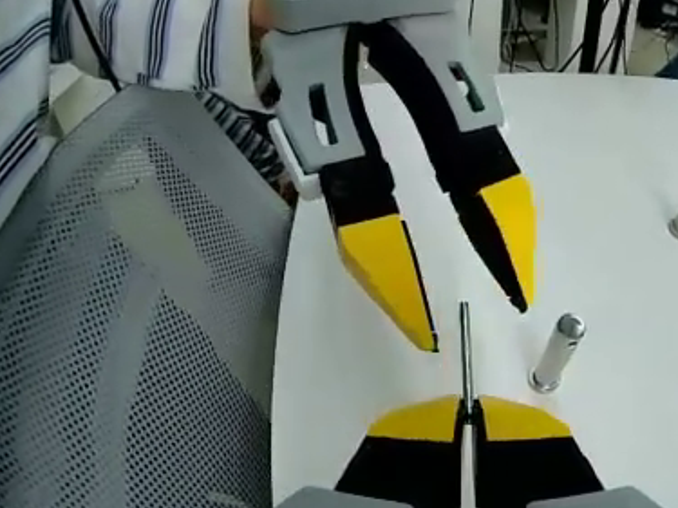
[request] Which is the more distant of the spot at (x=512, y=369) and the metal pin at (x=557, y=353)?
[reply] The spot at (x=512, y=369).
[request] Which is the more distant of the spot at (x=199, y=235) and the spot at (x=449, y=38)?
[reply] The spot at (x=199, y=235).
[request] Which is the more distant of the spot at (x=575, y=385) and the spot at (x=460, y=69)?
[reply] The spot at (x=575, y=385).
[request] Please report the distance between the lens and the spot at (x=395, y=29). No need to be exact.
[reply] 5 inches.
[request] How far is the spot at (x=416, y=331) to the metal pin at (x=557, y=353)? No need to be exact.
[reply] 3 inches.
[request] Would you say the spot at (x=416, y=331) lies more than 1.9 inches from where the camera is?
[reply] Yes.
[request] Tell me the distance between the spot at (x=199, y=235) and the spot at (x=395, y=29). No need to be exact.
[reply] 7 inches.
